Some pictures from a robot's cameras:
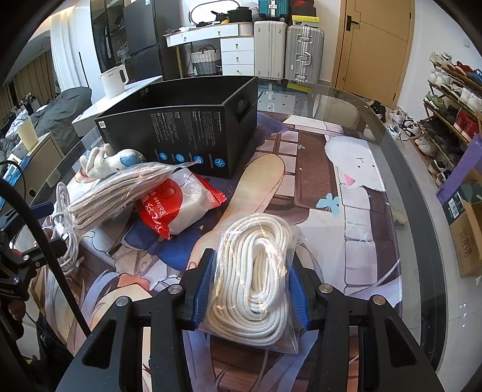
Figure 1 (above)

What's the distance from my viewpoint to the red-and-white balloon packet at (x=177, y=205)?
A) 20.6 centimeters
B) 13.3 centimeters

B

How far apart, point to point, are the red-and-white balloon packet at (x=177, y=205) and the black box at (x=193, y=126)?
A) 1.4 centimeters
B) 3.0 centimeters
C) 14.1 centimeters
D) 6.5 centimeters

D

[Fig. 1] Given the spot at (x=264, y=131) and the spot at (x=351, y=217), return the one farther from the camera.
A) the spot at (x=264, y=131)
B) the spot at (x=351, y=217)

A

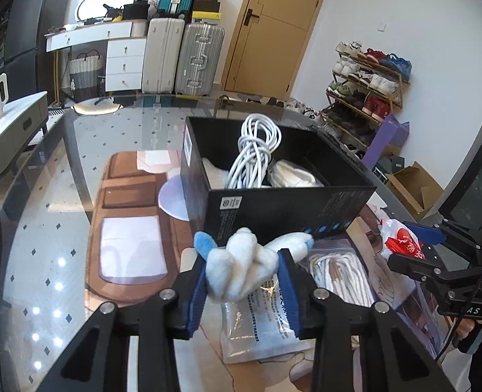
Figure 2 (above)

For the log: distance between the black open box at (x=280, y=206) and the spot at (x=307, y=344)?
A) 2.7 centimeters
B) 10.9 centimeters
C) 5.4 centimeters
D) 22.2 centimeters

B

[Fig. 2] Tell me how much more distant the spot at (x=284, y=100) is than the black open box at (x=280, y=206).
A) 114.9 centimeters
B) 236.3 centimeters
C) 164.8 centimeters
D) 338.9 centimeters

B

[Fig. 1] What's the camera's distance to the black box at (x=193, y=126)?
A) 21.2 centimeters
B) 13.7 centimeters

B

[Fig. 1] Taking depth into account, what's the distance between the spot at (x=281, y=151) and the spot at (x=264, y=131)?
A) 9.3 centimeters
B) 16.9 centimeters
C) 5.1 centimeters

C

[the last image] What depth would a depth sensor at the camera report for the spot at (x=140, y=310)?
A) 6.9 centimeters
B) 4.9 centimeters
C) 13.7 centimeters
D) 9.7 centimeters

A

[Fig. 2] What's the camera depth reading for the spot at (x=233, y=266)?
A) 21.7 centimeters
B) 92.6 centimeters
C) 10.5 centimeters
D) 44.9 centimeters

C

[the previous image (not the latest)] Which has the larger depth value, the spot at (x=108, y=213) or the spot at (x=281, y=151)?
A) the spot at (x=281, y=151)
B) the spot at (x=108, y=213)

A

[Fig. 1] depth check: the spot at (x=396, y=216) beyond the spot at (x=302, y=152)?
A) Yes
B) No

B

